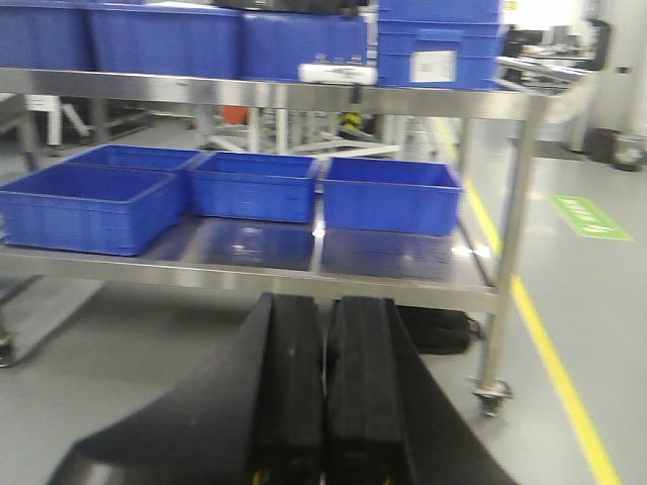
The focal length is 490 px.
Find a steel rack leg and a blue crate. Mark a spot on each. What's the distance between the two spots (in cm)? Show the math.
Steel rack leg: at (490, 389), depth ~ 132.4 cm
Blue crate: at (396, 196), depth ~ 159.1 cm
Offset in the image plane ~ 56.6 cm
Depth offset = 159.1 - 132.4 = 26.7 cm
Distance = sqrt(offset in the image plane**2 + depth offset**2) = sqrt(56.6**2 + 26.7**2) = 62.6 cm
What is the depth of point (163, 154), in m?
1.893
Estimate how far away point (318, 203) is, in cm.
183.2
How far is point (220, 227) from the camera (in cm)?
159.7
